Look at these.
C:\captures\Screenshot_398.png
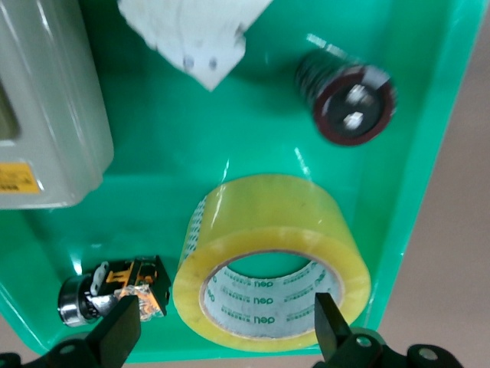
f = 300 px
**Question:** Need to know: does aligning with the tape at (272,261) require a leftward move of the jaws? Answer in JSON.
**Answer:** {"value": false}

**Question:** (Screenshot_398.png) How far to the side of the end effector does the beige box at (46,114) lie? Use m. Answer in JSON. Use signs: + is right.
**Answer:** {"right_m": -0.063}

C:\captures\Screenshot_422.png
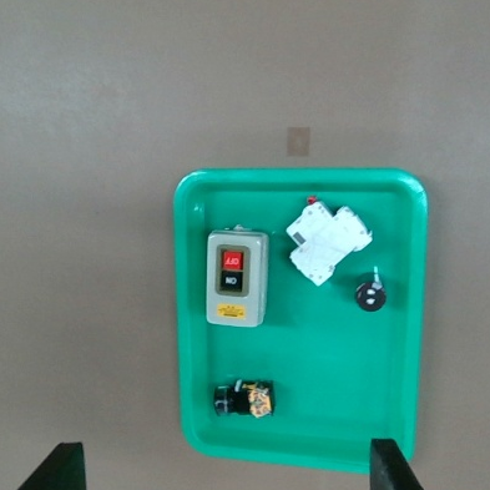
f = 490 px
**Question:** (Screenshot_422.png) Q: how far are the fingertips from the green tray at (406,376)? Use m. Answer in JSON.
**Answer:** {"value_m": 0.373}

